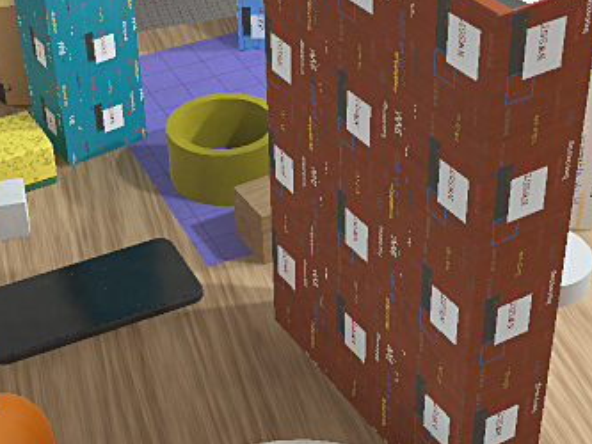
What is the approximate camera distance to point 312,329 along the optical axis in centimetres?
76.7

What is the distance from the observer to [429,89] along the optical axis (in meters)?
0.556

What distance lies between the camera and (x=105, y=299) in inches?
32.34

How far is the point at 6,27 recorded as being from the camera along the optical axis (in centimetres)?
99.3

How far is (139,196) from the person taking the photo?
934 millimetres

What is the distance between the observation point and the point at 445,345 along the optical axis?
0.626 meters

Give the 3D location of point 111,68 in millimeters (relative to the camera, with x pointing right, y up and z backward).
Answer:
(-150, 126, -942)

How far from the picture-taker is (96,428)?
735 millimetres

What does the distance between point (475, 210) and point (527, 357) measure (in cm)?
11.6

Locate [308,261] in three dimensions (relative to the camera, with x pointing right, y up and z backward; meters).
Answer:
(0.007, -0.025, -0.737)

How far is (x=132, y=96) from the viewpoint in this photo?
0.970m

